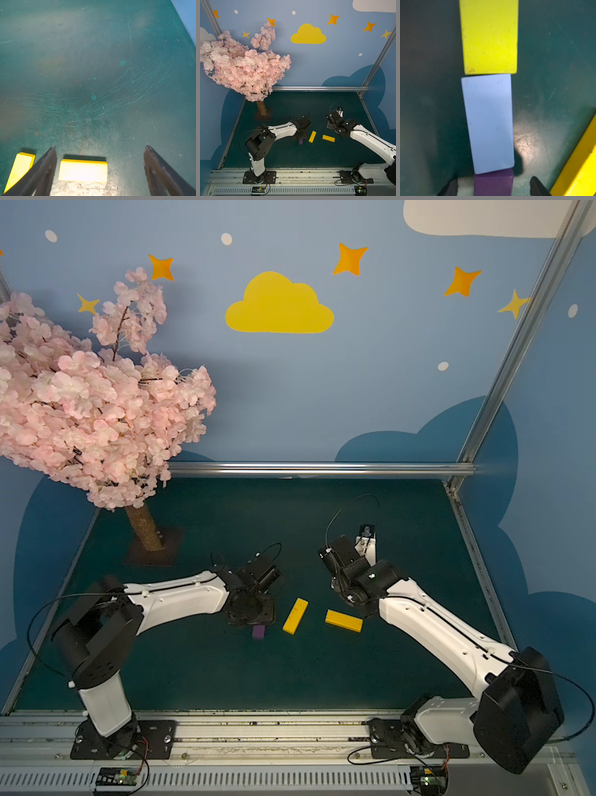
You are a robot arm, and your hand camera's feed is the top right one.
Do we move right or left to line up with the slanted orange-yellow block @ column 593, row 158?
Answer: Right
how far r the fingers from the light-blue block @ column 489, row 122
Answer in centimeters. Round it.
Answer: 5 cm
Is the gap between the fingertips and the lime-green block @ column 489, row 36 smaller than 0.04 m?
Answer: No
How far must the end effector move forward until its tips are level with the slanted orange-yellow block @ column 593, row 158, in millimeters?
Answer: 7 mm
